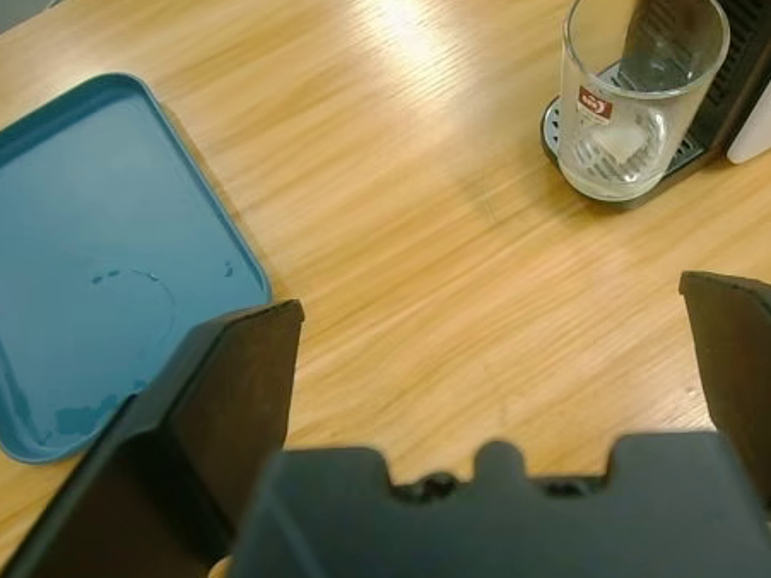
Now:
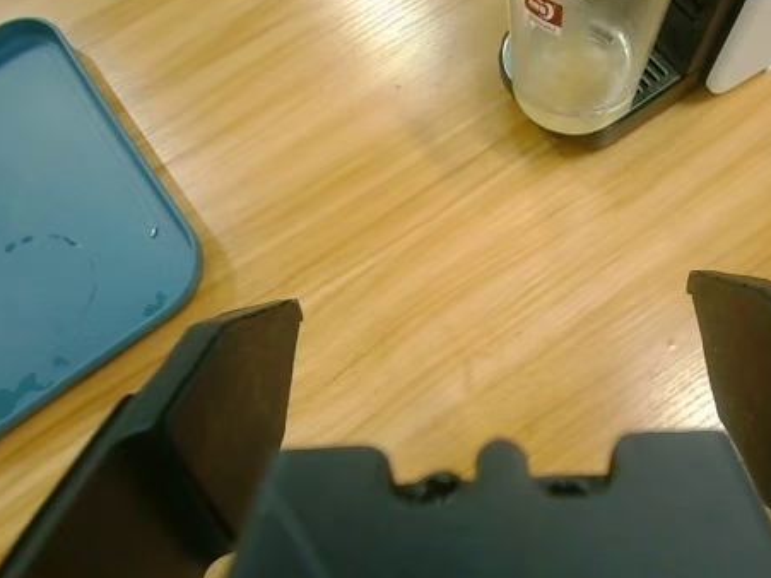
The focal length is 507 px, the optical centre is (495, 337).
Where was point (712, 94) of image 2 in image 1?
[732, 164]
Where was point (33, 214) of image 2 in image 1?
[119, 250]
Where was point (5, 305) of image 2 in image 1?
[91, 331]
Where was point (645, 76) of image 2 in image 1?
[676, 153]
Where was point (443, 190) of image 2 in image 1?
[486, 242]
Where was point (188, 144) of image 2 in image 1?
[261, 194]
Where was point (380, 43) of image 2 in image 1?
[433, 109]
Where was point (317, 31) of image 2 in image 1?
[377, 96]
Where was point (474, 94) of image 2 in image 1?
[516, 157]
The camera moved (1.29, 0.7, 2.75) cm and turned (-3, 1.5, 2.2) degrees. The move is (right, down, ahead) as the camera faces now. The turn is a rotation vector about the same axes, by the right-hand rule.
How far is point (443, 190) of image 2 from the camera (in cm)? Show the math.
Match in image 1: (486, 242)
Lens distortion: small
Without the rotation = (486, 242) rotated by (3, -1.5, -2.2) degrees = (468, 215)
Shift in x = 468 - 443 = 25 px
Pixels from centre = 468 - 495 = -27 px
Depth = (focal length * move right - pixels from centre * move ahead) / shift = (507 * 1.29 - (-27) * 2.75) / 25 = (654.03 - (-74.25)) / 25 = 728.28 / 25 = 29.1 cm
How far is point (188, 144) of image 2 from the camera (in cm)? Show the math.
Match in image 1: (261, 194)
Lens distortion: small
Without the rotation = (261, 194) rotated by (3, -1.5, -2.2) degrees = (235, 173)
Shift in x = 235 - 188 = 47 px
Pixels from centre = 235 - 495 = -260 px
Depth = (focal length * move right - pixels from centre * move ahead) / shift = (507 * 1.29 - (-260) * 2.75) / 47 = (654.03 - (-715)) / 47 = 1369.03 / 47 = 29.1 cm
